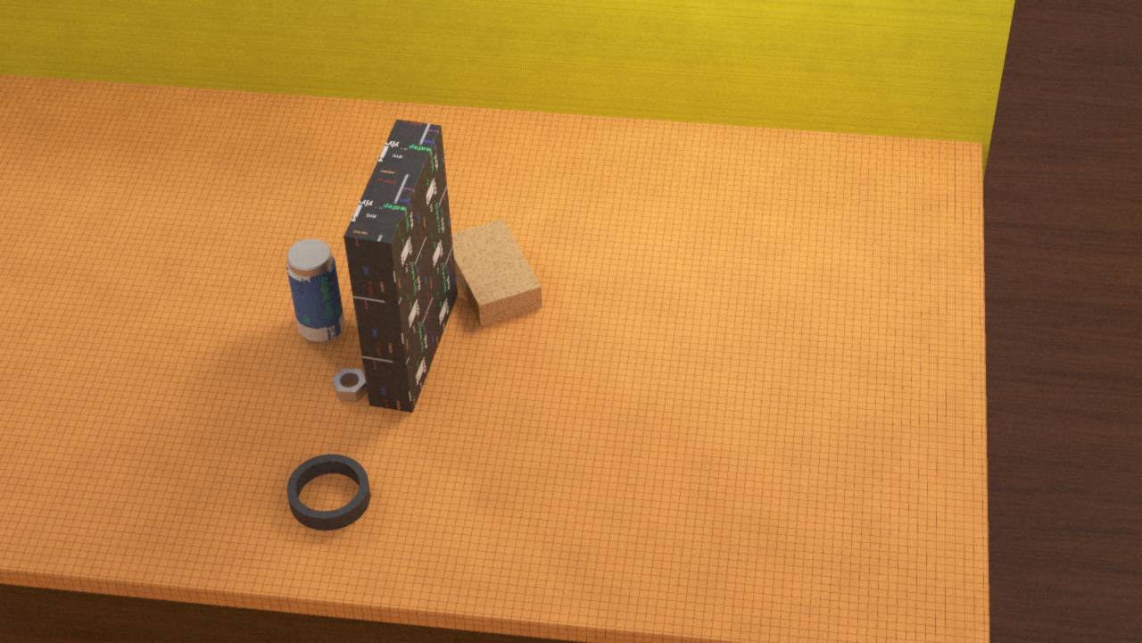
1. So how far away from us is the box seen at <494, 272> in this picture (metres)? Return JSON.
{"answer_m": 2.53}
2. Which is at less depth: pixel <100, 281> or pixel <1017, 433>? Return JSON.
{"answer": "pixel <100, 281>"}
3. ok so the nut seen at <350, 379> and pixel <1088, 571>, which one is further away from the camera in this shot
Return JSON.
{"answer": "pixel <1088, 571>"}
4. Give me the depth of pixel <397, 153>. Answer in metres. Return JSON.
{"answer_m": 2.31}
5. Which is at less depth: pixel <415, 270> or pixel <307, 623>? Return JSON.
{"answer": "pixel <415, 270>"}
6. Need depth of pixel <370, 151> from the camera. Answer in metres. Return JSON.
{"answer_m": 2.76}
